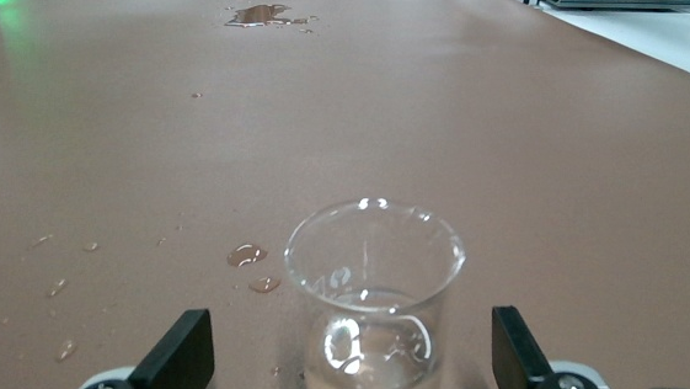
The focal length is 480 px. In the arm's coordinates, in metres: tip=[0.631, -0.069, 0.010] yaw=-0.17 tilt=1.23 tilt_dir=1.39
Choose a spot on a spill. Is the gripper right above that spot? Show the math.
Spill: at (247, 254)
Where the gripper would land: (354, 358)
Gap right in the picture ≈ -0.053 m
Gap up in the picture ≈ 0.058 m
Picture right, in the arm's axes = (cos(yaw), sin(yaw)) = (cos(-0.17), sin(-0.17)) = (0.986, -0.169)
Picture up, in the arm's axes = (-sin(yaw), cos(yaw)) = (0.169, 0.986)
Move = gap right · picture right + gap up · picture up = -0.053 · (0.986, -0.169) + 0.058 · (0.169, 0.986) = (-0.042, 0.066) m
New position = tip + move = (0.631, -0.069) + (-0.042, 0.066) = (0.589, -0.003) m
Distance to move = √((-0.042)² + 0.066²) = 0.078 m
Lined up (within 0.02 m)? 0.078 ≥ 0.02, so no
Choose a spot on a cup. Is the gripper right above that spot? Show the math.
Cup: at (375, 261)
Where the gripper would land: (354, 358)
Gap right in the picture ≈ 0.008 m
Gap up in the picture ≈ 0.053 m
Picture right, in the arm's axes = (cos(yaw), sin(yaw)) = (cos(-0.17), sin(-0.17)) = (0.986, -0.169)
Picture up, in the arm's axes = (-sin(yaw), cos(yaw)) = (0.169, 0.986)
Move = gap right · picture right + gap up · picture up = 0.008 · (0.986, -0.169) + 0.053 · (0.169, 0.986) = (0.017, 0.051) m
New position = tip + move = (0.631, -0.069) + (0.017, 0.051) = (0.648, -0.018) m
Distance to move = √(0.017² + 0.051²) = 0.054 m
Lined up (within 0.02 m)? 0.054 ≥ 0.02, so no
